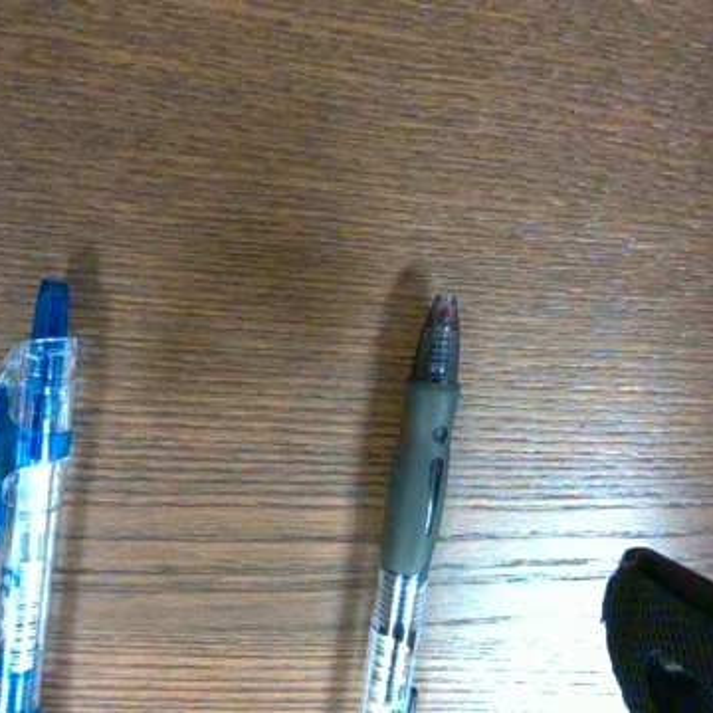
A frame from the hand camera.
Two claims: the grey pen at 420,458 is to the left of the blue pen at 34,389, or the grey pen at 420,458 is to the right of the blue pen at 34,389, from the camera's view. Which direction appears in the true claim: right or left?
right
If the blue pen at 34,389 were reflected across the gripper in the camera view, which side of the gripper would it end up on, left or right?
right
